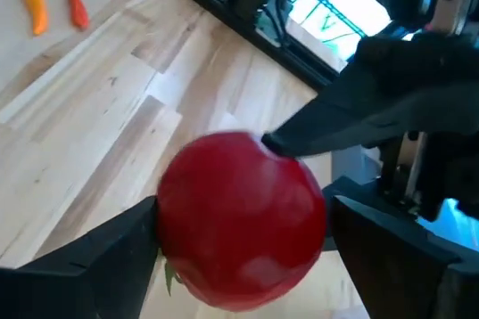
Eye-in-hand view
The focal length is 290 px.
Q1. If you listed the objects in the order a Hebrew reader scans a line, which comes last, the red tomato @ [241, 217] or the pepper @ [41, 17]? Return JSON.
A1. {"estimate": "the pepper"}

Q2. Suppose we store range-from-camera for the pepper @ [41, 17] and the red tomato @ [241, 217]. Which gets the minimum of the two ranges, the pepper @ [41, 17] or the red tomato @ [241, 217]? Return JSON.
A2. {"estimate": "the red tomato"}

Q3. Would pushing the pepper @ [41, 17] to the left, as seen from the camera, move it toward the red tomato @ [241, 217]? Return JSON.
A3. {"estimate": "no"}

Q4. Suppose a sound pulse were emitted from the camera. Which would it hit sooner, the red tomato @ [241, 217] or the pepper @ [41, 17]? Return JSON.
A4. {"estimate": "the red tomato"}

